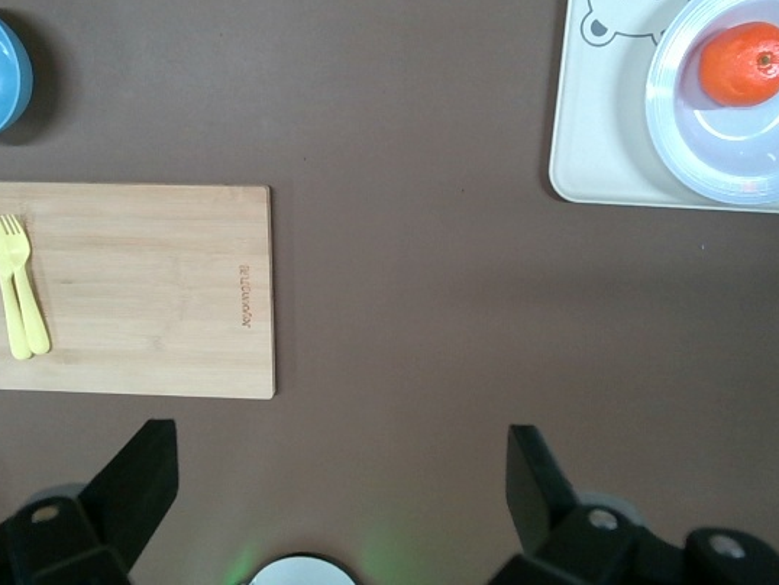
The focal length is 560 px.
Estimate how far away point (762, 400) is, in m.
0.63
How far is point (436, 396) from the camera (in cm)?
63.8
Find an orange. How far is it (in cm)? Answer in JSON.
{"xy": [744, 64], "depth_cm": 50.4}
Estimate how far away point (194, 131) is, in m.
0.58
